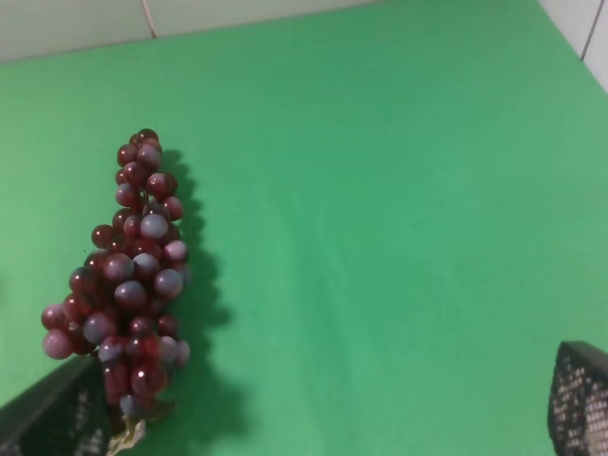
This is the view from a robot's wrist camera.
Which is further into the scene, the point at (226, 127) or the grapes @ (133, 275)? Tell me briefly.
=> The point at (226, 127) is farther.
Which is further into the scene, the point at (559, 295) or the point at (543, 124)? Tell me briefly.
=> The point at (543, 124) is farther.
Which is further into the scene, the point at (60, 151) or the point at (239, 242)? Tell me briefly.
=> The point at (60, 151) is farther.
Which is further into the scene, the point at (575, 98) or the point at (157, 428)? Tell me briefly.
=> The point at (575, 98) is farther.
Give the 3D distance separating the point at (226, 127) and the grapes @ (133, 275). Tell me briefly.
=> That's roughly 20.4 cm.
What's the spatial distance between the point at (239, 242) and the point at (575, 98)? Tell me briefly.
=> I get 32.4 cm.
